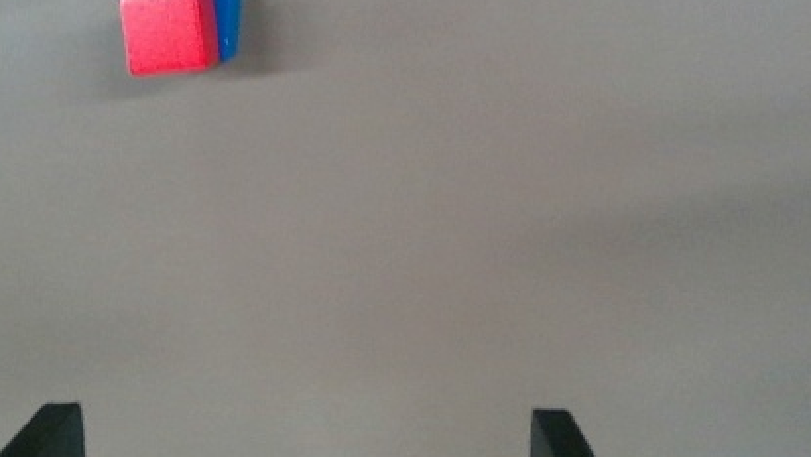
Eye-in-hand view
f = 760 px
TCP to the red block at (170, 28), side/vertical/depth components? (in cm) Head 10.8 cm left, 9.9 cm up and 32.5 cm forward.
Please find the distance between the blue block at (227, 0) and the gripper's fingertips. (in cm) 40.4 cm.
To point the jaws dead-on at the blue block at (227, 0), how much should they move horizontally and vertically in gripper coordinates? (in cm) To line the gripper up with the blue block at (227, 0) in its own frame, it should move 8.0 cm left and 12.0 cm up.
